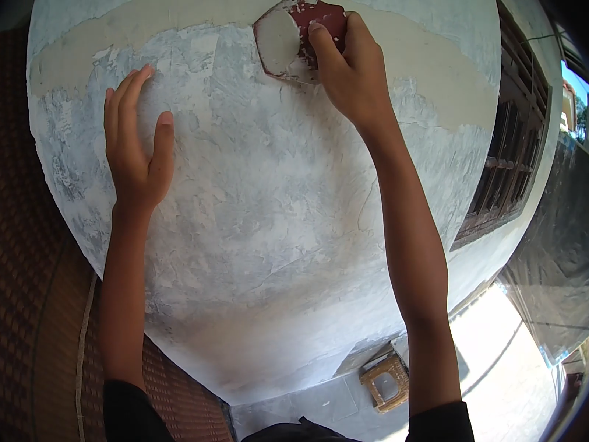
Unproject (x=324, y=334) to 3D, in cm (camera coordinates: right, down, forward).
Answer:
(10.3, 36.0, 65.6)

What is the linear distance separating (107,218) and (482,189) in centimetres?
101.6

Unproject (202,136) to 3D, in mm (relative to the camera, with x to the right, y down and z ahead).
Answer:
(-101, -96, 225)

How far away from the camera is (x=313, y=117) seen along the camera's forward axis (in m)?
0.256

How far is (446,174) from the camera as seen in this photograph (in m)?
0.402

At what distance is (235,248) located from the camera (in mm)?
336

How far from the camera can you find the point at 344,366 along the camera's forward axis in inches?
43.88

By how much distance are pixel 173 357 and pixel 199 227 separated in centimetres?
47.8

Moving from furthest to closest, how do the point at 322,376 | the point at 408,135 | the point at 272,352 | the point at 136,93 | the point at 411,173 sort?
1. the point at 322,376
2. the point at 272,352
3. the point at 408,135
4. the point at 411,173
5. the point at 136,93

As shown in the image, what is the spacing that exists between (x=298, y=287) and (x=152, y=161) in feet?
1.170

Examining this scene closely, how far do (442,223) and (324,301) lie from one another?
1.204 ft

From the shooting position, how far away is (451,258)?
0.666m

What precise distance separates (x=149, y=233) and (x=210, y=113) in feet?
0.606

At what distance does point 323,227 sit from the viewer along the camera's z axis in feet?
1.202

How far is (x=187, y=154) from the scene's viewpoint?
230 millimetres

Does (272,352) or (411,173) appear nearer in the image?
(411,173)

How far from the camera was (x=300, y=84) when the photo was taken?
0.226 m

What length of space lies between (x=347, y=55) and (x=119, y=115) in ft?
0.661

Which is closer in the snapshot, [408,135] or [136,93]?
[136,93]

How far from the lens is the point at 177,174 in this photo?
0.239 meters

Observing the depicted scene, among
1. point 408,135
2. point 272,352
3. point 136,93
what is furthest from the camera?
point 272,352

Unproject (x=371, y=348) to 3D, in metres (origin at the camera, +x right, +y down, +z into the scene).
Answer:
(0.423, 0.672, 1.022)
